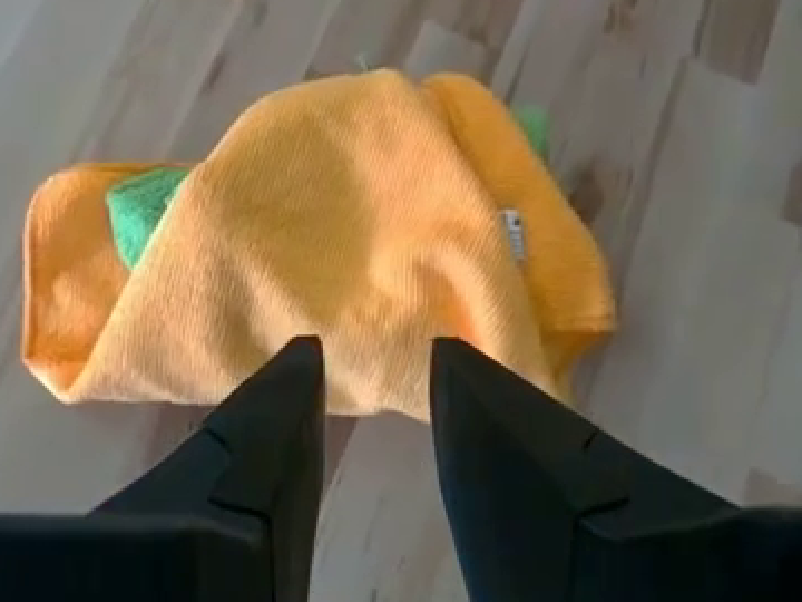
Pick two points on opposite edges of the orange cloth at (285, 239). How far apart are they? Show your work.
Physical span ≈ 24.6 cm
Edge pixels: (25, 226), (602, 255)
Apparent span = √((602 − 25)² + (255 − 226)²) = 578 px
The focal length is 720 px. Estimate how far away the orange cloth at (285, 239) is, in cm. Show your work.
Distance = focal length × physical span ÷ apparent span = 720 × 24.6 ÷ 578 = 30.6 cm
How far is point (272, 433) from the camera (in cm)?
7.3
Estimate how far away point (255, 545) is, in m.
0.05
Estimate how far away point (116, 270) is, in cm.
32.6
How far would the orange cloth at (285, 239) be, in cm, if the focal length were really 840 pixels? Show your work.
Distance = focal length × physical span ÷ apparent span = 840 × 24.6 ÷ 578 = 35.8 cm
